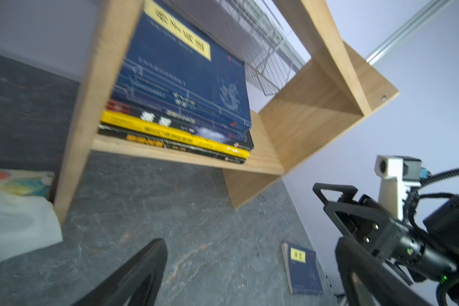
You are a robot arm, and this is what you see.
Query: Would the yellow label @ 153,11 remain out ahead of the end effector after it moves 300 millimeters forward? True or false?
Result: false
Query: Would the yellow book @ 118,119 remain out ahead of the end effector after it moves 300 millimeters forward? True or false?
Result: false
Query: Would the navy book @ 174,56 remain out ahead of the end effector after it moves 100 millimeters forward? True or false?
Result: true
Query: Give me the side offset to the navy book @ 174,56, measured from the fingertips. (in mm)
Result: 84 left
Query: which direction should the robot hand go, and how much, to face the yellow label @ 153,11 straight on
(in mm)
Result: 108 left; 135 up
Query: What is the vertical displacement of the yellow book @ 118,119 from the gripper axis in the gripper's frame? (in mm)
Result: 37 up
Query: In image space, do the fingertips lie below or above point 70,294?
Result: above
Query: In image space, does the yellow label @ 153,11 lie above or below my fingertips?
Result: above
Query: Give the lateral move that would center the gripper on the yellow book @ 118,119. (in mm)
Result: 126 left
